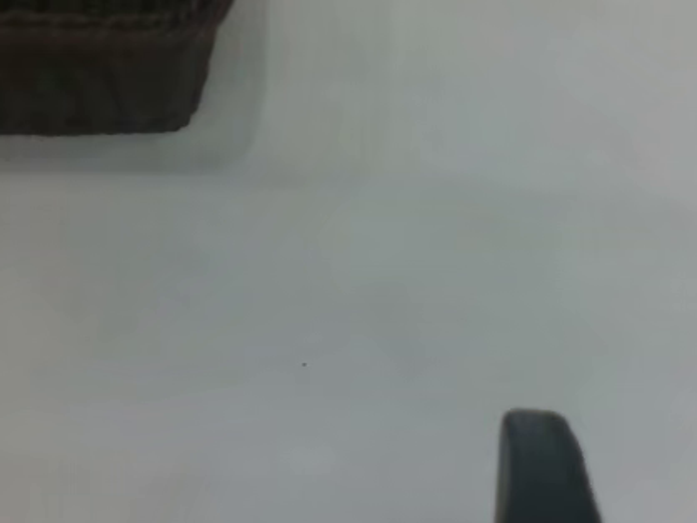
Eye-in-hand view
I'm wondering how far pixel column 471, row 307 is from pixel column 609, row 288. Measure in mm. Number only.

74

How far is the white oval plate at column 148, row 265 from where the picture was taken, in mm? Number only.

not in this picture

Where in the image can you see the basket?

column 17, row 74

